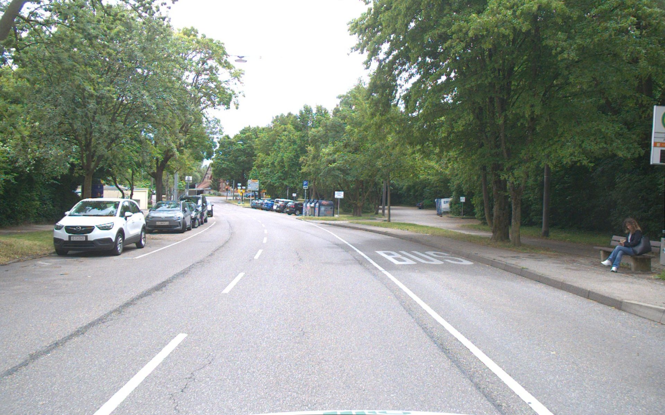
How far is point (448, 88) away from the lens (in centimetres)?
2052

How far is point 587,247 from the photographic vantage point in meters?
21.9

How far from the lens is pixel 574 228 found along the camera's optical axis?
104 ft

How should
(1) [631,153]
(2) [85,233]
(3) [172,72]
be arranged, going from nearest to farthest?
(2) [85,233]
(1) [631,153]
(3) [172,72]

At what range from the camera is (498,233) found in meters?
22.4

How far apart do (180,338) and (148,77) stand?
17.6m

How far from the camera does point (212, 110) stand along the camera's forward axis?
42895 mm

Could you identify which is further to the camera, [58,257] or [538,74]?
[538,74]

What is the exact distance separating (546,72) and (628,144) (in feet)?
11.8

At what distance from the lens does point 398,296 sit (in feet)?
31.3

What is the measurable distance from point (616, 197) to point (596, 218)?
332cm

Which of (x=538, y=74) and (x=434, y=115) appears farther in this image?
(x=434, y=115)

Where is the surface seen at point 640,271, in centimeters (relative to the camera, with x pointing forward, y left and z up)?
(1284, -695, -149)

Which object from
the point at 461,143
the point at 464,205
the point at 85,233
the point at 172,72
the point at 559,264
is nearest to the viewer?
the point at 559,264

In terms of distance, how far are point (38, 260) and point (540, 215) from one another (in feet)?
91.8

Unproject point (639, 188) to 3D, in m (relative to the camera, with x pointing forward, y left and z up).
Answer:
(25.13, -13.57, 0.66)

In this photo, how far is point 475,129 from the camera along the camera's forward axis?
877 inches

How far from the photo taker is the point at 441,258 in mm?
16320

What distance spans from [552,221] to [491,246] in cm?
1593

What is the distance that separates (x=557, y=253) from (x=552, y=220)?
16.7 meters

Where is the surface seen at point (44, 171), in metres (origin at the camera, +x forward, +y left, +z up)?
(24.36, 12.78, 1.38)

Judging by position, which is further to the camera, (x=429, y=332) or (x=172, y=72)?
(x=172, y=72)

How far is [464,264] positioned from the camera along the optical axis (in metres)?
14.7
